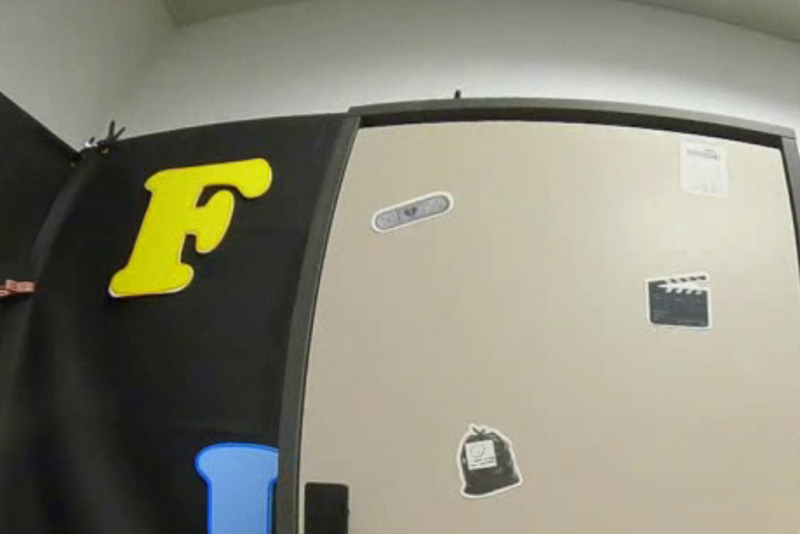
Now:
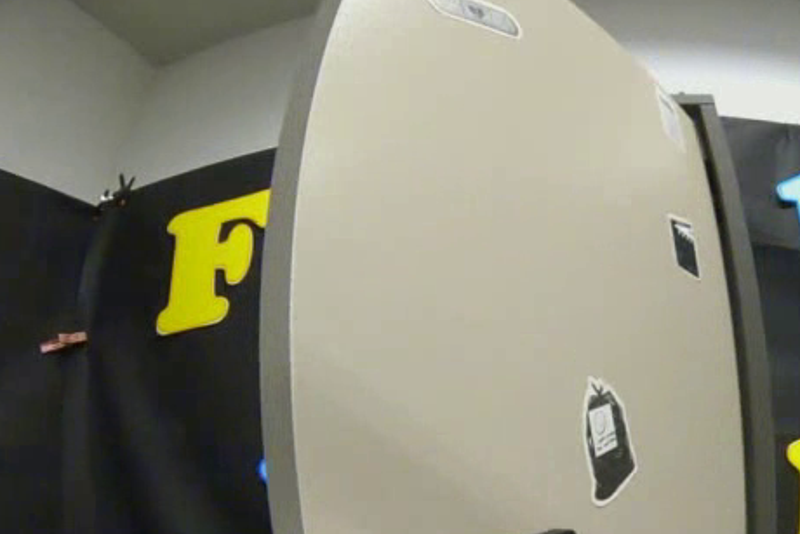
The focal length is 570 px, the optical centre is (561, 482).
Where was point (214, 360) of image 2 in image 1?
[166, 333]
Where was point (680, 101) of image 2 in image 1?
[758, 135]
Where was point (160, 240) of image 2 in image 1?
[135, 196]
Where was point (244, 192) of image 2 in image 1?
[232, 158]
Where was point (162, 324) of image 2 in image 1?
[117, 285]
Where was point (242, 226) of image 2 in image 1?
[225, 193]
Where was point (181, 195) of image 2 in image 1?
[168, 152]
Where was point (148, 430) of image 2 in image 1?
[85, 401]
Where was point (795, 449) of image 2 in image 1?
hidden
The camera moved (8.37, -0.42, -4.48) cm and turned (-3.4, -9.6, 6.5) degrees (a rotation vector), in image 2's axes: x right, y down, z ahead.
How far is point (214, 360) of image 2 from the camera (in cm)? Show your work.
In image 1: (166, 333)
Lens distortion: too large to triangulate
Depth ≈ 83.6 cm
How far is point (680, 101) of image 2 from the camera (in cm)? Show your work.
In image 1: (758, 135)
Lens distortion: too large to triangulate
Depth ≈ 35.3 cm
